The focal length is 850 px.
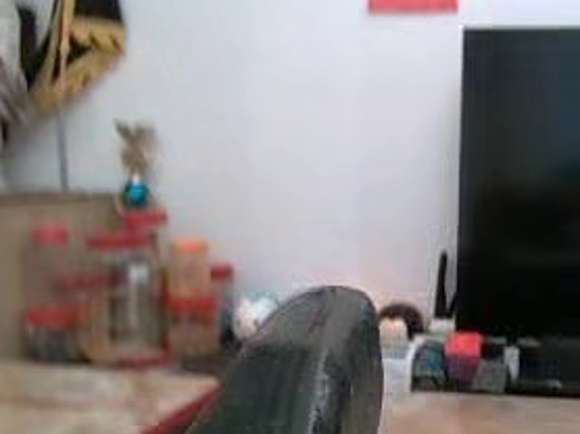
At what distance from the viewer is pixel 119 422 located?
0.898m

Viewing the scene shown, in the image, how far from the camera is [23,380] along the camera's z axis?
3.413 feet

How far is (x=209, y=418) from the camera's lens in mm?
72

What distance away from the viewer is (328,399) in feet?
0.230

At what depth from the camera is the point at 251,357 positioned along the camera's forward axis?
0.259 feet

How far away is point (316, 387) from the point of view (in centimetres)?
7.1
